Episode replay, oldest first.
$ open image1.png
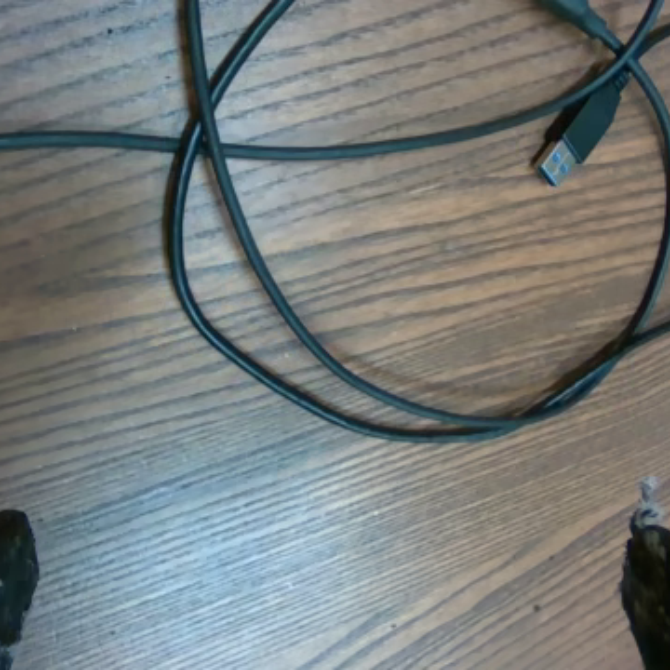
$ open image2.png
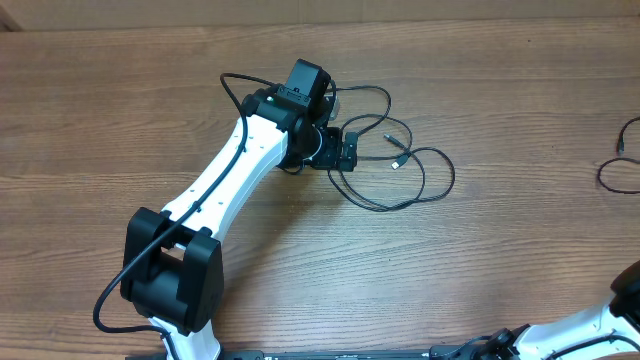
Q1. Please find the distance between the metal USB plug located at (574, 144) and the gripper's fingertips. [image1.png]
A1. 18.5 centimeters

